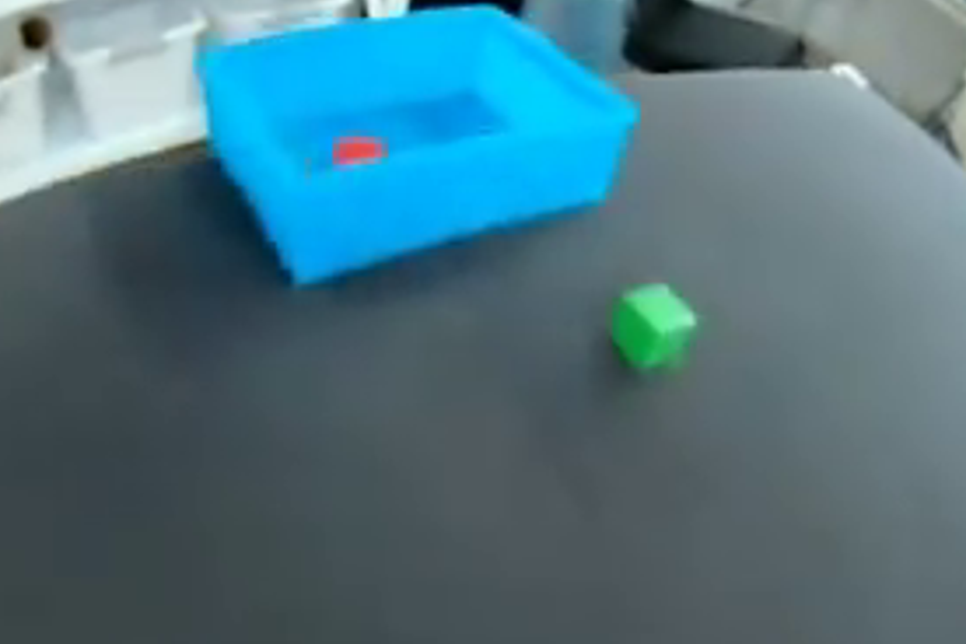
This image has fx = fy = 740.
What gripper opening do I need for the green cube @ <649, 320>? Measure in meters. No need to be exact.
0.05m
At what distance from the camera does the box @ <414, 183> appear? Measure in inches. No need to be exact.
15in
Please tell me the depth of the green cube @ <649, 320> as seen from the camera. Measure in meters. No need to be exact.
0.37m
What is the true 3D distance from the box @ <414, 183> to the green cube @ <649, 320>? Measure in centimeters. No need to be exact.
14cm
